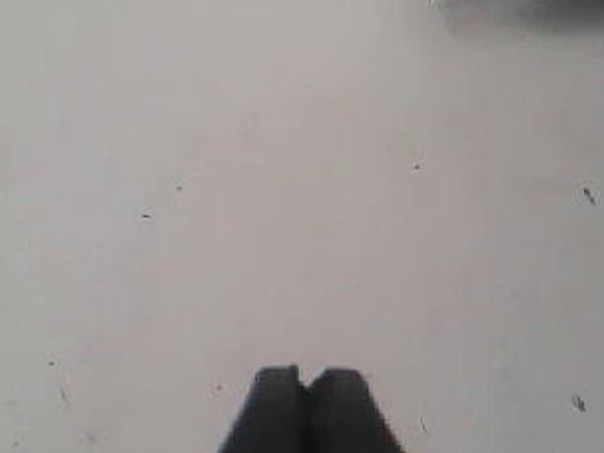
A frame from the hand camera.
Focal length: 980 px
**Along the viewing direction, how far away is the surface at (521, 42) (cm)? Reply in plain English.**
Seen from the camera, the surface at (521, 42) lies at a depth of 36.5 cm.

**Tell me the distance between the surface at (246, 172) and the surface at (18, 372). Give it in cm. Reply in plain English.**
The straight-line distance between the surface at (246, 172) and the surface at (18, 372) is 9.9 cm.

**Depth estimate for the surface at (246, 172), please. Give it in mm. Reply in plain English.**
In camera coordinates, the surface at (246, 172) has a depth of 330 mm.

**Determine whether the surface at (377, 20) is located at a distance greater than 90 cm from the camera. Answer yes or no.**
no

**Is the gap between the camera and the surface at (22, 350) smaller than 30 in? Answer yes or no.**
yes

